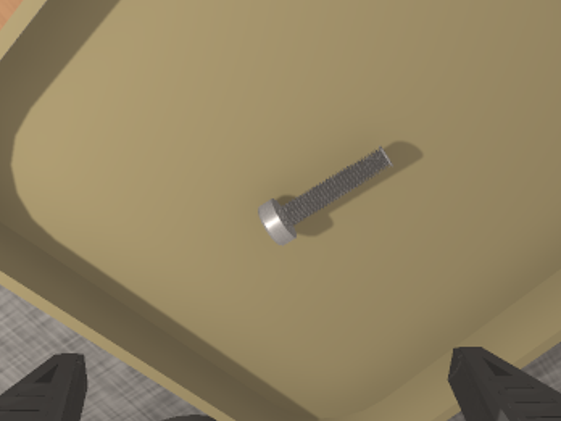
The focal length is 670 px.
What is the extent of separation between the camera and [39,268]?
328mm

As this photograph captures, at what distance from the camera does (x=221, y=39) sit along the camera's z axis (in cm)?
29.7

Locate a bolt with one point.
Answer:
(316, 197)

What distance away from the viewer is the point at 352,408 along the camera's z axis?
0.42 meters

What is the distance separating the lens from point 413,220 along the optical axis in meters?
0.36

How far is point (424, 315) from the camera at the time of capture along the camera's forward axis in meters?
0.39

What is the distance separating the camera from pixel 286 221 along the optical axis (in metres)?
0.33

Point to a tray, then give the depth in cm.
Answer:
(319,55), 30.6 cm

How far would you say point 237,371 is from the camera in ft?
1.30

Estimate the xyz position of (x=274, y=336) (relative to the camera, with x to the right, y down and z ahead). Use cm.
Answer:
(-0.4, 7.2, 38.6)

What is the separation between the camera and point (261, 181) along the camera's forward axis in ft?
1.10

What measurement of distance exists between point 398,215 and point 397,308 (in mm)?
61

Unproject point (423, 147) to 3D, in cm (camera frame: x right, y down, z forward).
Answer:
(6.9, -3.1, 33.6)
